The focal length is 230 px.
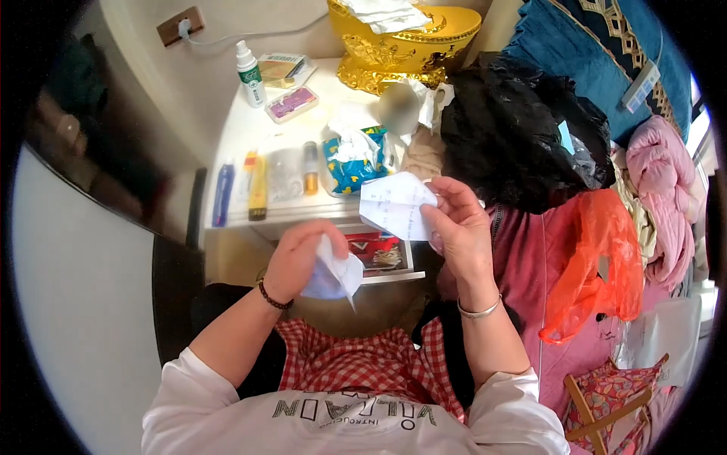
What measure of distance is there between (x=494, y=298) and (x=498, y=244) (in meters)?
0.193

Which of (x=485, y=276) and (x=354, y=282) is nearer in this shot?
(x=485, y=276)

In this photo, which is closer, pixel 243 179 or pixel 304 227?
pixel 304 227

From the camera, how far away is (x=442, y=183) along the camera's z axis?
26.9cm

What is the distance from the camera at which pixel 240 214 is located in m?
0.323

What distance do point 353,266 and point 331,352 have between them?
0.807 feet

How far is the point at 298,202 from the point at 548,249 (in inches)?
17.59

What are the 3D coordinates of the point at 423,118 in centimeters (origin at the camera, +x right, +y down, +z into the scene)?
(8.0, -16.1, 30.6)

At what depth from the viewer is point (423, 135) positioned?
0.359 m

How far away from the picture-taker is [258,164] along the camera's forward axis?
33.6 cm

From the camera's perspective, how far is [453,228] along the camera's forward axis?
248mm

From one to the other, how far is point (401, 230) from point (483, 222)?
101 mm

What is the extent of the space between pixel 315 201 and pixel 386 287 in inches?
30.17

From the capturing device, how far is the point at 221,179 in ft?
1.036

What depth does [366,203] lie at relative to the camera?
0.889ft

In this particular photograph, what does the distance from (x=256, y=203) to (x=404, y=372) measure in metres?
0.398

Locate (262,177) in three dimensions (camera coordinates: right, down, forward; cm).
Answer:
(-16.4, -8.0, 33.0)

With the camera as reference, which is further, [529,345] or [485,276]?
[529,345]

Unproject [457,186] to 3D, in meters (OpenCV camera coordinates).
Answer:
(0.108, -0.051, 0.265)

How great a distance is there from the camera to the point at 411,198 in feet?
0.899

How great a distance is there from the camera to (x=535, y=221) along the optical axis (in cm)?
36.1
